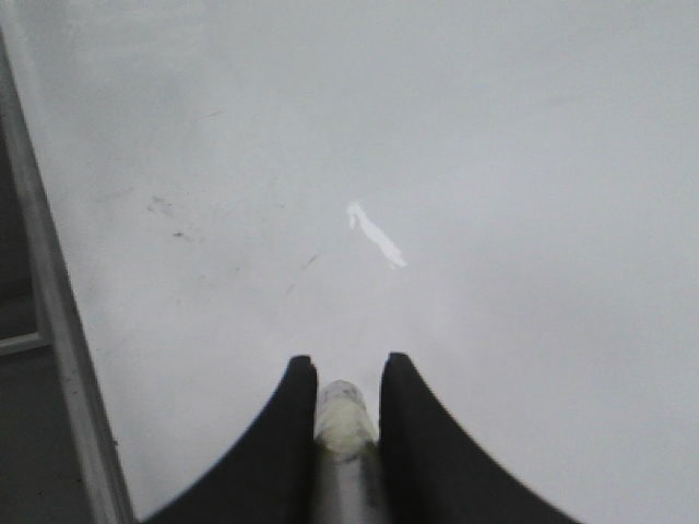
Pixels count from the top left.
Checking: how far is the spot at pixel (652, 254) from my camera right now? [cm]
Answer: Around 18.6 cm.
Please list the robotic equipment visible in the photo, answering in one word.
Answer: Gripper
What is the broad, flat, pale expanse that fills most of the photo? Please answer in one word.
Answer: Surface
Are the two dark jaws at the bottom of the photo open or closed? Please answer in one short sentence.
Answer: They are partly open, with a pale, rounded object visible between them.
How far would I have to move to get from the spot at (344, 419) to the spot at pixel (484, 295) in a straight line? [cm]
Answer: Around 12.9 cm.
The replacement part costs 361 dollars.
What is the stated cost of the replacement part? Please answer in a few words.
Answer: 361 dollars
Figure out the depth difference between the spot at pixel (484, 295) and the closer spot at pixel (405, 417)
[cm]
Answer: Around 12.0 cm.
